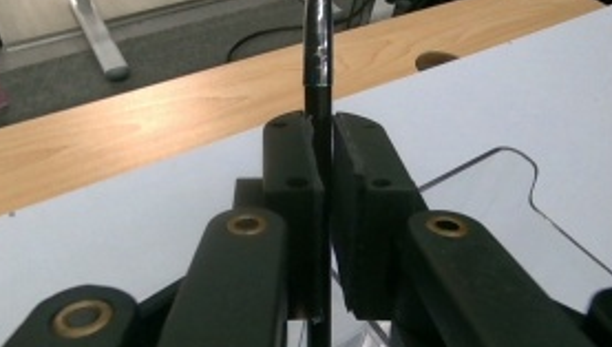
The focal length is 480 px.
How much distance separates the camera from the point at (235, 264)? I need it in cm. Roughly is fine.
Estimated at 7 cm.

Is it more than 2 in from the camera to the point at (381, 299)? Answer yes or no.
Yes

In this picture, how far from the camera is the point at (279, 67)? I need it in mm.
I'd say 411 mm.

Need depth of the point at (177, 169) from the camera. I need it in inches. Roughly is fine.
The depth is 11 in.

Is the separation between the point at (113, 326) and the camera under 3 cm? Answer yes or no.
No

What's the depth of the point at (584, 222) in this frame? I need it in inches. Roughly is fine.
12 in.

